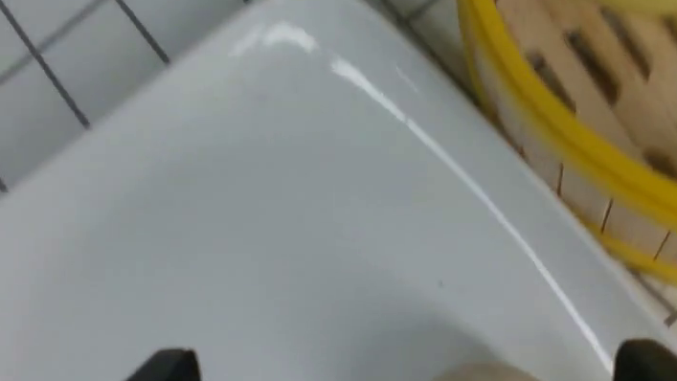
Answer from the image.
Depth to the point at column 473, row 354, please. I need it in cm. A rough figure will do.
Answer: 28
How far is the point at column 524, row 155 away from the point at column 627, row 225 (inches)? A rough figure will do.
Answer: 2
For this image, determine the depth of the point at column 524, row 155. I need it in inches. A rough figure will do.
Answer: 11
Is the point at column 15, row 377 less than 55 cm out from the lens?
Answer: Yes.
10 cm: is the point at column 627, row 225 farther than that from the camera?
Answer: Yes.
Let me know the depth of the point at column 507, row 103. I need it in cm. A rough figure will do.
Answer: 25
